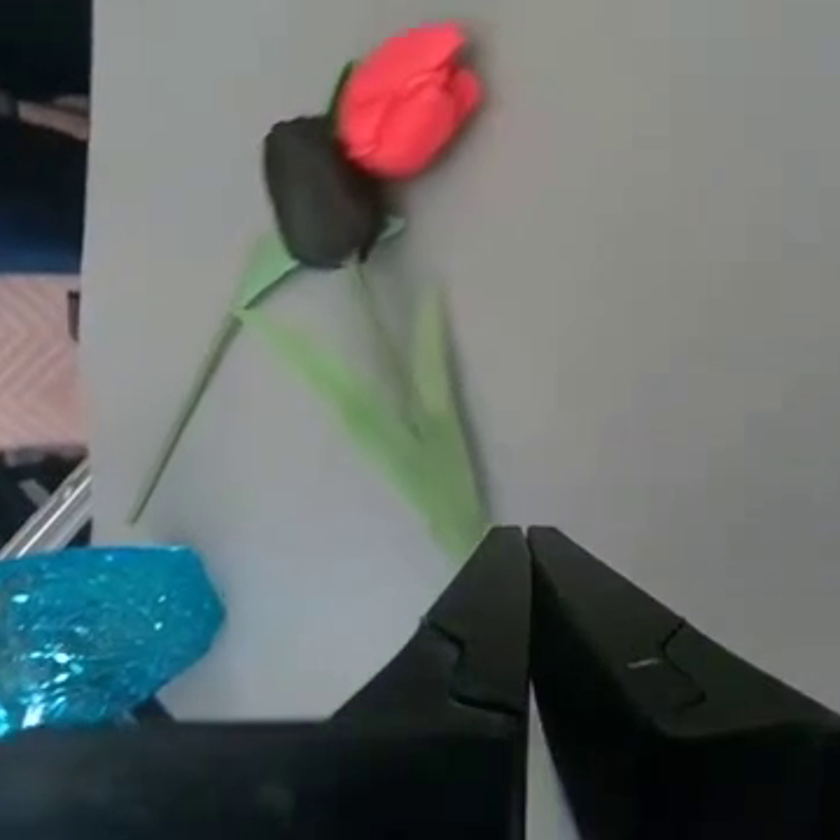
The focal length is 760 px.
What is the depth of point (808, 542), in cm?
16.6
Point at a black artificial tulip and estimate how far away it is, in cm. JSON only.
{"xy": [323, 190], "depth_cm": 22.4}
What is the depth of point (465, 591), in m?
0.081
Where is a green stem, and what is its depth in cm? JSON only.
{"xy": [229, 318], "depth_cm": 31.9}
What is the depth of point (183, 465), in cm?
37.2
